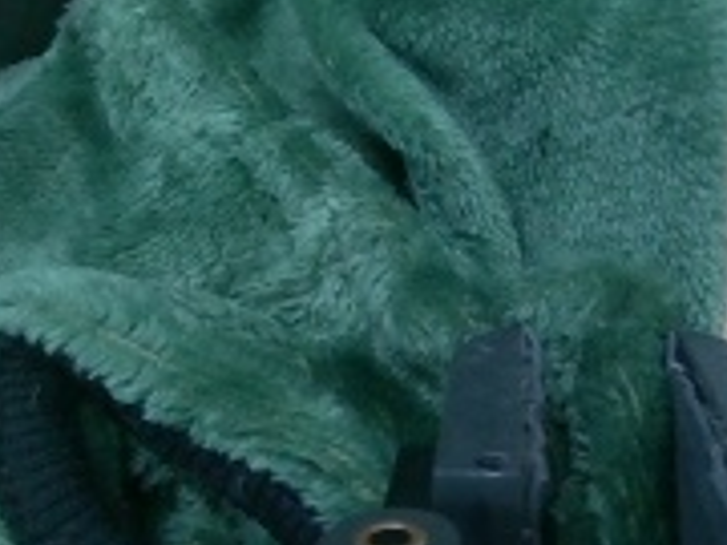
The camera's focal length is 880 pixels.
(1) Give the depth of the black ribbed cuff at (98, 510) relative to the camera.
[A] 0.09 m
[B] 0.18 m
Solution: A
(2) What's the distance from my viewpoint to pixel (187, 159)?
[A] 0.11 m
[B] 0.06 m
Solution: A
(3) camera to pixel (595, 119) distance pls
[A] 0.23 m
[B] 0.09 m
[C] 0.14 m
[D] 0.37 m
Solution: B
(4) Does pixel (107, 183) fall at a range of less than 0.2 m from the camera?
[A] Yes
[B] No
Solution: A
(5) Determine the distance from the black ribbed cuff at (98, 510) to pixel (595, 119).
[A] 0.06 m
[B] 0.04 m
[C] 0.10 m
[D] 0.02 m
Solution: A
